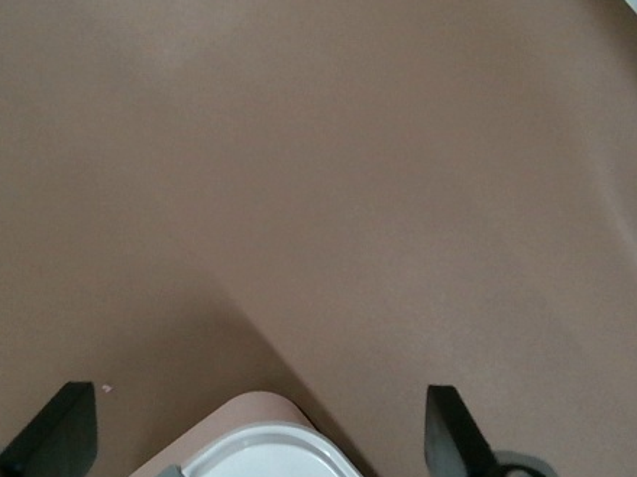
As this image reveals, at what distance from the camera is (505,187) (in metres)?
0.52

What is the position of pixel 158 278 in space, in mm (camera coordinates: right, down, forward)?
(-143, 35, 498)

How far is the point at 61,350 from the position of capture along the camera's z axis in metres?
0.50

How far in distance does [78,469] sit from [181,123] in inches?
14.91

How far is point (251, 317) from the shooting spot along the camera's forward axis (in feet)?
1.68

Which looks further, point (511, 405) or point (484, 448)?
point (511, 405)

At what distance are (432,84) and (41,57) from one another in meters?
0.34

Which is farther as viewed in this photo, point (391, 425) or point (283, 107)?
point (391, 425)

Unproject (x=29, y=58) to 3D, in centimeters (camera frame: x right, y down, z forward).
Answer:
(-24.8, -15.5, 46.1)

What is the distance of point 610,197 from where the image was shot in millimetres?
529

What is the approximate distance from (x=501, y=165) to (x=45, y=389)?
18.10 inches

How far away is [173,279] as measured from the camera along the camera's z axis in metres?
0.50

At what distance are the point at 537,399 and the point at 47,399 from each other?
1.493 ft

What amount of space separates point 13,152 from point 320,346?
0.32m

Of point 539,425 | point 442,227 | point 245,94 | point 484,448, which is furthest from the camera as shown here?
point 539,425

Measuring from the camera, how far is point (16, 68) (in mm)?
461

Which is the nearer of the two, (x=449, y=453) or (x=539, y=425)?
(x=449, y=453)

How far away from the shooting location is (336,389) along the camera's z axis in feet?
1.74

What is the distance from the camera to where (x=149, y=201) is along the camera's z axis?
0.49 m

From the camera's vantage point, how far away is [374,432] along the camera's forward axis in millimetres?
538

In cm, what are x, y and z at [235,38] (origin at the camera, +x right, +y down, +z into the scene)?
(-7.3, -17.5, 47.5)

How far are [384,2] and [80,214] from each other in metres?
0.33

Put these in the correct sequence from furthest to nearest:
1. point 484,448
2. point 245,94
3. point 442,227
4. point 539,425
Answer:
point 539,425 → point 442,227 → point 245,94 → point 484,448
